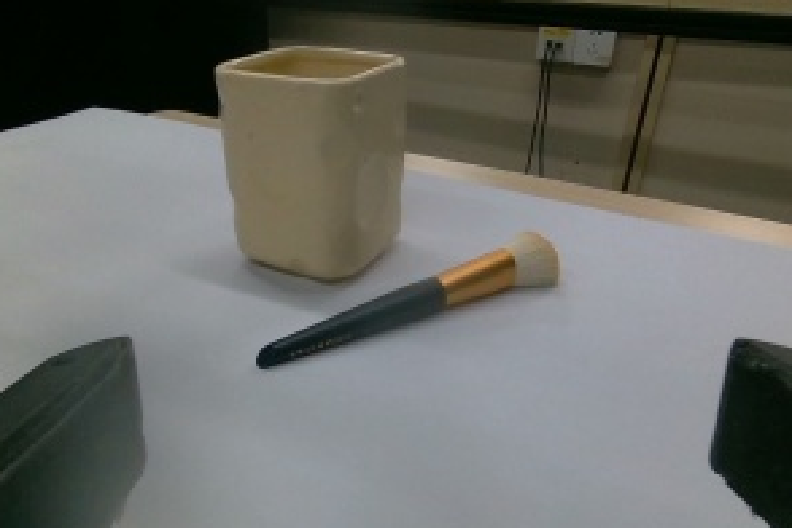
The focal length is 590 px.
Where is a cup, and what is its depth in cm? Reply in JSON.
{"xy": [316, 162], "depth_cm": 28.3}
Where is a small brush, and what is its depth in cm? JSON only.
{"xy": [410, 308], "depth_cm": 28.9}
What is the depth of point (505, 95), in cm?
147.5
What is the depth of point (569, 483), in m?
0.209
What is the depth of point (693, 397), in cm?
24.6
